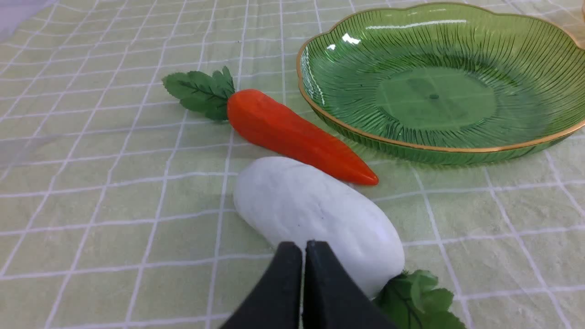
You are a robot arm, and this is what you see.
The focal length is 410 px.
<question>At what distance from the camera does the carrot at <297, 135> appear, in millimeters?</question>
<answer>316mm.</answer>
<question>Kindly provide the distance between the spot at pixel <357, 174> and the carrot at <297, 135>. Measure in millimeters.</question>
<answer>56mm.</answer>
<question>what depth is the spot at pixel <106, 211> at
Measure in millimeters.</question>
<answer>310mm.</answer>
